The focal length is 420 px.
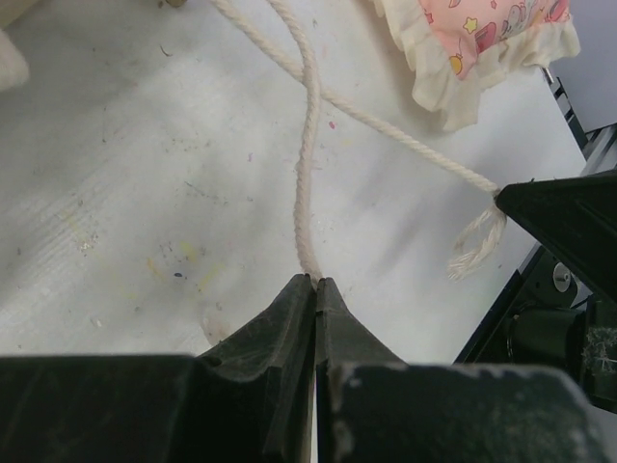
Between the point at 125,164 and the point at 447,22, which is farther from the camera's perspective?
the point at 447,22

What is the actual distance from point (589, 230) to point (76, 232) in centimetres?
25.2

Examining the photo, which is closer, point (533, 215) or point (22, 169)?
point (533, 215)

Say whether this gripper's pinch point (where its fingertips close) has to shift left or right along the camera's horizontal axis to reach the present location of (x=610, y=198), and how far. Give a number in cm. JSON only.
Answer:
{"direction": "right", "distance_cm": 12.7}

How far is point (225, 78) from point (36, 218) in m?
0.135

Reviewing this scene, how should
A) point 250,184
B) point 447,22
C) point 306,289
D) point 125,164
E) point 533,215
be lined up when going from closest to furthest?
point 306,289 < point 533,215 < point 125,164 < point 250,184 < point 447,22

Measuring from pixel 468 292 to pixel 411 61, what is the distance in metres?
0.197

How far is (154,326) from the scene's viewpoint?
240 mm

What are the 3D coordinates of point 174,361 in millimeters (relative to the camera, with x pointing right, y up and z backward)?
(-11, -11, -35)

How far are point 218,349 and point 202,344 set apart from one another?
0.593 ft

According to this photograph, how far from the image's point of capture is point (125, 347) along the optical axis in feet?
0.764

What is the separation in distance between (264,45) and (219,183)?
98 mm

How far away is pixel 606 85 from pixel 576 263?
0.406 metres

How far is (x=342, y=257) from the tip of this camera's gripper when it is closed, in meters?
0.153

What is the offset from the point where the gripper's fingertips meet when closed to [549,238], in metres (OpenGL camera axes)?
(0.111, 0.015, -0.041)

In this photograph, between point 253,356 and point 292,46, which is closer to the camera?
point 253,356

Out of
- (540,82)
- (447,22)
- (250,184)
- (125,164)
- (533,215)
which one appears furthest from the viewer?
(540,82)

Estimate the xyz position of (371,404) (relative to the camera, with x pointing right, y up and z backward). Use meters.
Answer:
(0.005, -0.013, -0.031)

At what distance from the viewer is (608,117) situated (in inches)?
19.07

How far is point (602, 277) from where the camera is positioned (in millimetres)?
176

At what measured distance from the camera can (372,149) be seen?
31.9 centimetres

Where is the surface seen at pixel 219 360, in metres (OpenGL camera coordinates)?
(-0.016, -0.023, -0.075)

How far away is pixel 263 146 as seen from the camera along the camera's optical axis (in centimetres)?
27.8

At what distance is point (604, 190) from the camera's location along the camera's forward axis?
172 mm

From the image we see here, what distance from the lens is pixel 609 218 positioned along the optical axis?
172 mm

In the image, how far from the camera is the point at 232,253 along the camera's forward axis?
0.264 metres

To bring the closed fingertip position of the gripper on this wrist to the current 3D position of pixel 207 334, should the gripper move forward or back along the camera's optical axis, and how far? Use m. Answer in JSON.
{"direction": "forward", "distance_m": 0.104}
